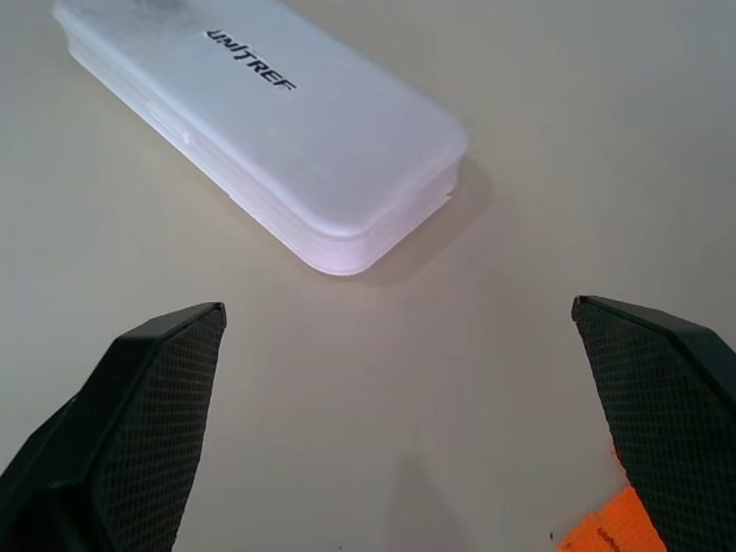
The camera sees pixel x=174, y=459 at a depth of 0.075 metres.
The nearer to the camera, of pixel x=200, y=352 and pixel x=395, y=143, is pixel x=200, y=352.
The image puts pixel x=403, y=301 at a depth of 0.174 metres.
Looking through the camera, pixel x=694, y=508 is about 0.067 metres away.
